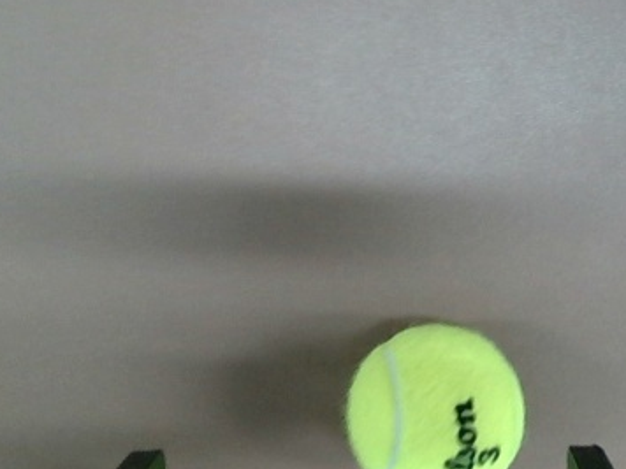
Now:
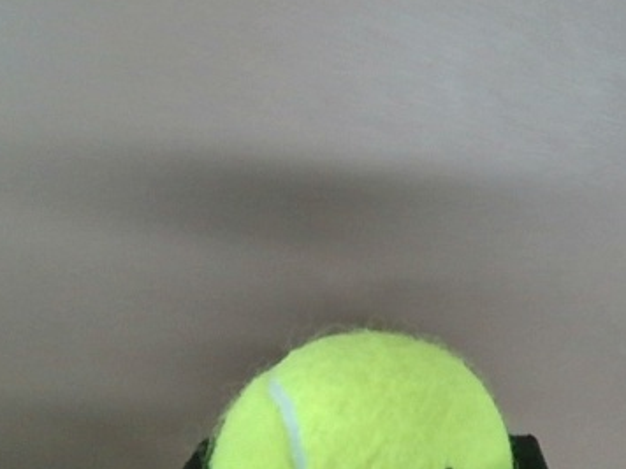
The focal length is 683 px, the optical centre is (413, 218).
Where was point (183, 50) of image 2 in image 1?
[39, 66]
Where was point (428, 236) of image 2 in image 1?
[312, 241]
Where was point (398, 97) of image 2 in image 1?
[268, 99]
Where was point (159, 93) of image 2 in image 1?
[17, 113]
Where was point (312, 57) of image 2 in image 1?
[174, 64]
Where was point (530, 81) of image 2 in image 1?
[403, 73]
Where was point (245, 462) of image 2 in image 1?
moved
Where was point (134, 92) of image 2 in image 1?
out of view
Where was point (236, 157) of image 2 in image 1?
[105, 174]
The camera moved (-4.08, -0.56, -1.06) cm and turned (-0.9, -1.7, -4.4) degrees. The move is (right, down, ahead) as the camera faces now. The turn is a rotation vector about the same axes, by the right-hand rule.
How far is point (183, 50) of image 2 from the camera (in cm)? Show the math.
Match in image 1: (39, 66)
Lens distortion: small
Without the rotation = (39, 66) rotated by (0.9, 1.7, 4.4) degrees = (76, 30)
Shift in x = 76 - 183 = -107 px
Pixels from centre = 76 - 413 = -337 px
Depth = (focal length · move right - pixels from centre · move ahead) / shift = (683 · (-4.08) - (-337) · (-1.06)) / (-107) = (-2786.64 - 357.22) / (-107) = -3143.86 / (-107) = 29.4 cm
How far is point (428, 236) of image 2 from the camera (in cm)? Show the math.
Match in image 1: (312, 241)
Lens distortion: small
Without the rotation = (312, 241) rotated by (0.9, 1.7, 4.4) degrees = (332, 223)
Shift in x = 332 - 428 = -96 px
Pixels from centre = 332 - 413 = -81 px
Depth = (focal length · move right - pixels from centre · move ahead) / shift = (683 · (-4.08) - (-81) · (-1.06)) / (-96) = (-2786.64 - 85.86) / (-96) = -2872.5 / (-96) = 29.9 cm
